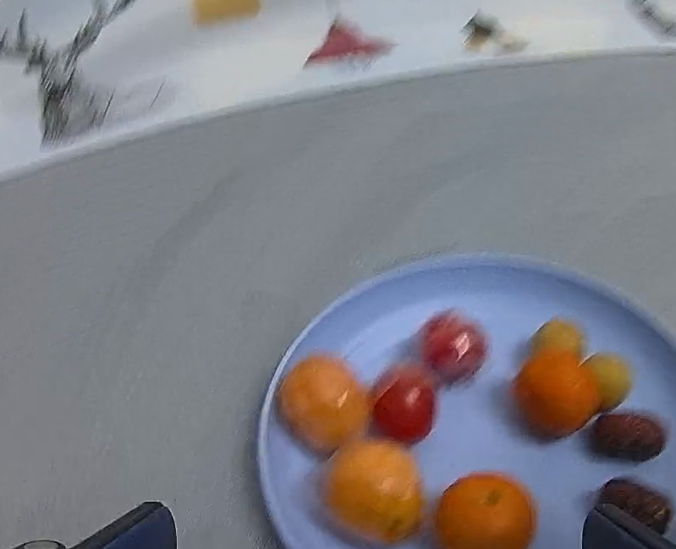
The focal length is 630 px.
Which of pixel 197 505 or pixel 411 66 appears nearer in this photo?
pixel 197 505

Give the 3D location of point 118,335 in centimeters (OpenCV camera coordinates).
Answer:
(-11.8, 3.0, 32.4)

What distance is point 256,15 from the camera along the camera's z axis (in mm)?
540

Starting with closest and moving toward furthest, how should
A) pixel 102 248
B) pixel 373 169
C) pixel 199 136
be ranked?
pixel 102 248, pixel 373 169, pixel 199 136

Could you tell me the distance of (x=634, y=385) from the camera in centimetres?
26.7

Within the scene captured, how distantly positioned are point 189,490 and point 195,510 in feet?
0.04

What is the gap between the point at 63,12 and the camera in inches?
20.29

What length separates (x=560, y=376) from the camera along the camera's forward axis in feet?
0.81

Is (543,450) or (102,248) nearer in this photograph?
(543,450)

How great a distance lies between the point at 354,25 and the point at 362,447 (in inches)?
17.91

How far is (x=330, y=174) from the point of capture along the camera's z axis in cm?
41.6

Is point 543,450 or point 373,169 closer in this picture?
point 543,450

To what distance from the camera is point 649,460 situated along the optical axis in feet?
0.79

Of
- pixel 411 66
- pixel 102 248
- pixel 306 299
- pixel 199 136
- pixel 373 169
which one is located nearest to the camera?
pixel 306 299

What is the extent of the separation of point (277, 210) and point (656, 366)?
24.0 cm

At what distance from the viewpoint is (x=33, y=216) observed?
414mm

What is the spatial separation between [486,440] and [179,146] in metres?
0.32

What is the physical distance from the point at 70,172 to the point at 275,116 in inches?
6.49

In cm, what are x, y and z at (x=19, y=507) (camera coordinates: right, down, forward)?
(-14.9, 10.2, 24.8)

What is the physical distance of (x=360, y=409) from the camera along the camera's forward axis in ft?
0.82

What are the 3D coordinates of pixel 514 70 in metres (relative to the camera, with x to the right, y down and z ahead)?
(0.153, -0.185, 0.524)

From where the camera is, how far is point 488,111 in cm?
47.1

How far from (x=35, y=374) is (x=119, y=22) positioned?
35.5 cm
